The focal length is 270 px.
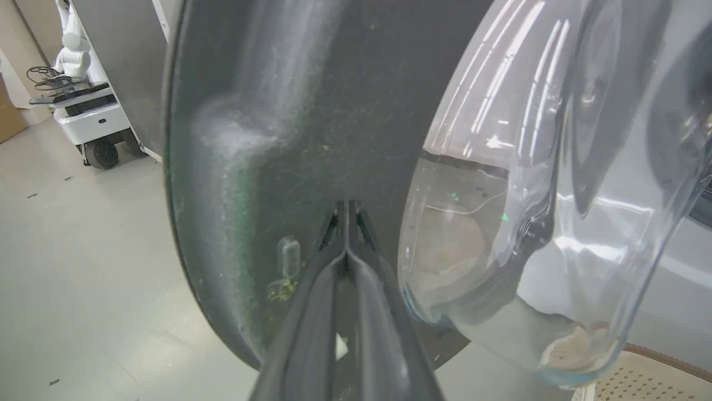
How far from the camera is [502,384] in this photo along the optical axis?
489mm

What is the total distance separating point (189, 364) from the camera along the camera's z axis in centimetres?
61.2

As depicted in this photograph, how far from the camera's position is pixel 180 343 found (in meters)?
0.643

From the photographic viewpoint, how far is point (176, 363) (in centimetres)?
60.7
